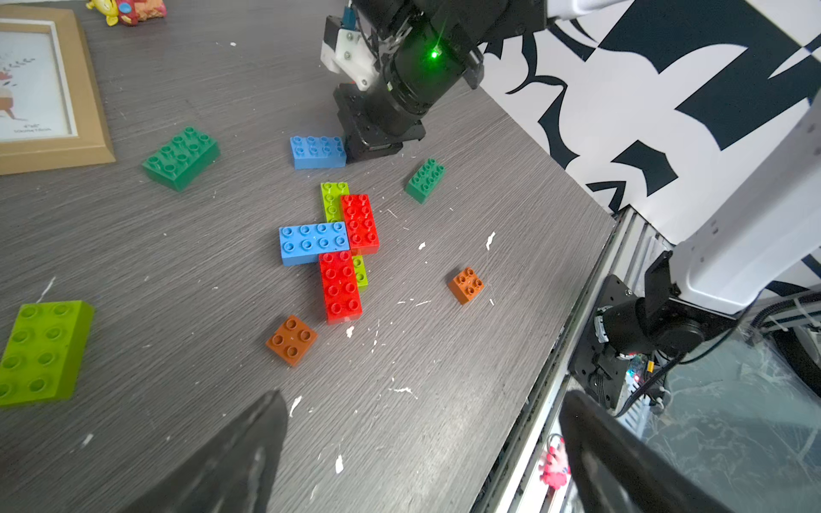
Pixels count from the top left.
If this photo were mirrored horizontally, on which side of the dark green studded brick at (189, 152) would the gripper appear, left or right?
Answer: left
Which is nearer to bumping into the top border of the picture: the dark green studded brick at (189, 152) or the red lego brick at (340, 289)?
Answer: the dark green studded brick
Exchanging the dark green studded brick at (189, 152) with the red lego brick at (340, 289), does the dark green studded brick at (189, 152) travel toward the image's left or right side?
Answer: right
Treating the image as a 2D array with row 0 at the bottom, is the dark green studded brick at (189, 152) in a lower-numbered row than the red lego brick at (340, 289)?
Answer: no
